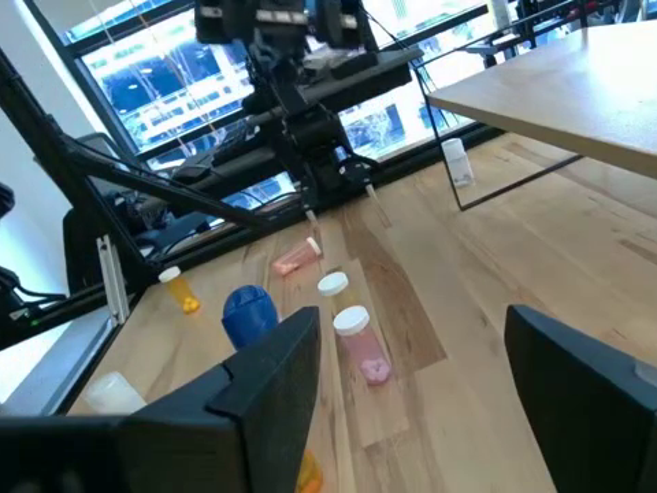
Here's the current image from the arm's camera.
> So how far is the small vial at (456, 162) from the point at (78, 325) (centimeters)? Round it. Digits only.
65
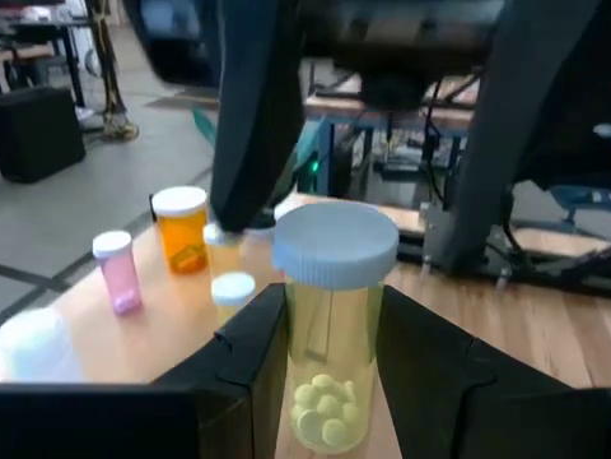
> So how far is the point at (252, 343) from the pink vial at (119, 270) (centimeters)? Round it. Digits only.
26
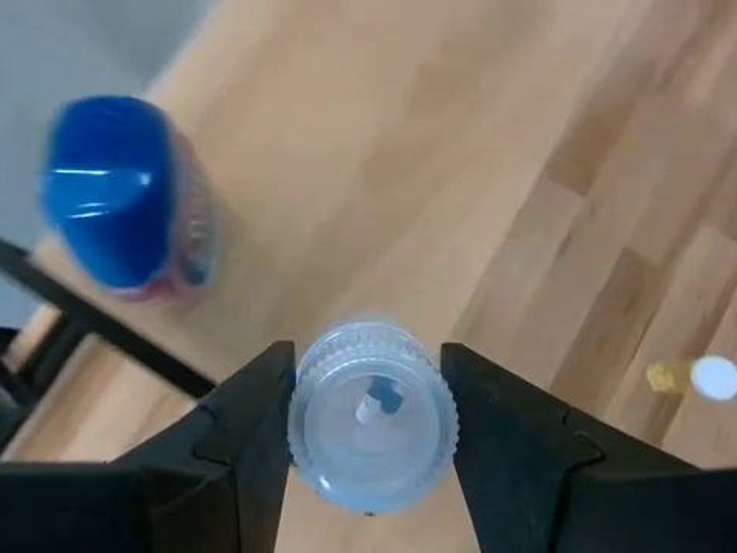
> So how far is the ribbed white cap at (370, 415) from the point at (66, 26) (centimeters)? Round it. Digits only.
167
